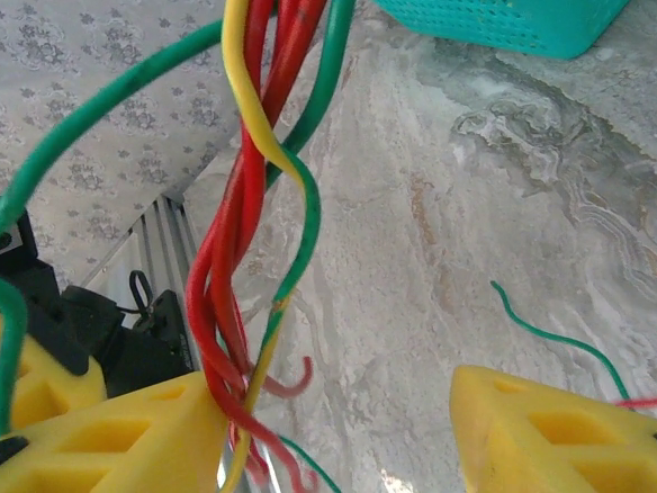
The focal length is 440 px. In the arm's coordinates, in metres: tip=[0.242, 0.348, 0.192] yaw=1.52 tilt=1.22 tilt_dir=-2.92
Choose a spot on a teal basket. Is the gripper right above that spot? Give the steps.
Teal basket: at (546, 3)
Spot straight below the gripper: (561, 490)
Gap right in the picture ≈ 0.089 m, ignoring height (the point only appears left of the landing spot because of the viewpoint)
Gap up in the picture ≈ 0.224 m
Picture right, in the arm's axes = (cos(yaw), sin(yaw)) = (cos(1.52), sin(1.52)) = (0.051, 0.999)
Picture up, in the arm's axes = (-sin(yaw), cos(yaw)) = (-0.999, 0.051)
Move = gap right × picture right + gap up × picture up = 0.089 × (0.051, 0.999) + 0.224 × (-0.999, 0.051) = (-0.219, 0.100) m
Goal = tip + move = (0.242, 0.348) + (-0.219, 0.100) = (0.023, 0.448) m
Length of the move = √((-0.219)² + 0.100²) = 0.241 m
Lined up (within 0.02 m)? 0.241 ≥ 0.02, so no
